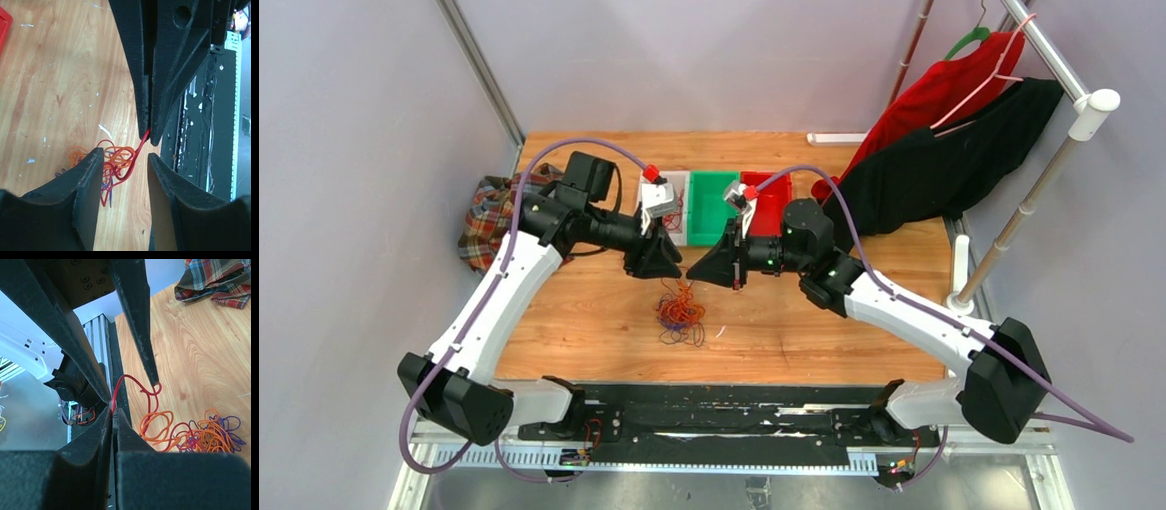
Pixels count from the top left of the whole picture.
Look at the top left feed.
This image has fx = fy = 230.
| estimated depth of point (x=197, y=125) (mm) | 461 |
| range to point (x=19, y=44) (mm) | 414 |
| lens-to-point (x=34, y=183) distance (mm) | 372 |
